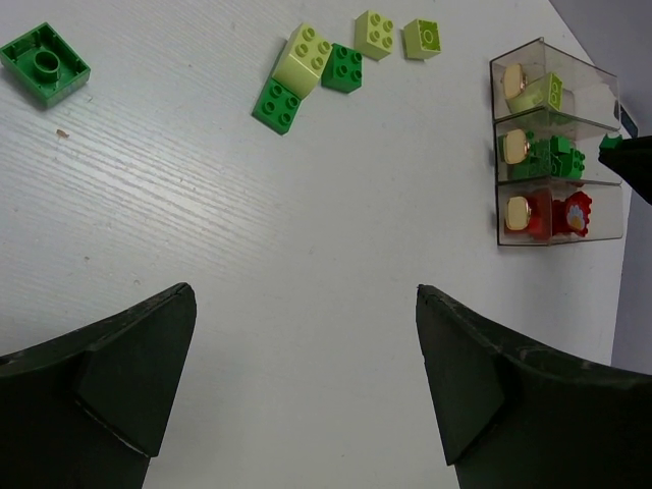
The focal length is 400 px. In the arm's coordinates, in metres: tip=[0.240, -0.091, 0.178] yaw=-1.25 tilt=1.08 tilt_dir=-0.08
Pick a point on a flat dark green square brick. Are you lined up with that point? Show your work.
Flat dark green square brick: pixel (45, 66)
Where the gripper would land, going straight down: (173, 283)
Error right in the picture ≈ -0.083 m
Error up in the picture ≈ 0.130 m
Picture right, in the arm's axes = (cos(yaw), sin(yaw)) = (cos(-1.25), sin(-1.25)) = (0.315, -0.949)
Picture up, in the arm's axes = (-sin(yaw), cos(yaw)) = (0.949, 0.315)
Move = error right * picture right + error up * picture up = -0.083 * (0.315, -0.949) + 0.130 * (0.949, 0.315) = (0.097, 0.120) m
New position = tip + move = (0.240, -0.091) + (0.097, 0.120) = (0.337, 0.029) m
Distance to move = sqrt(0.097^2 + 0.120^2) = 0.154 m
Lined up (within 0.02 m)? 0.154 >= 0.02, so no
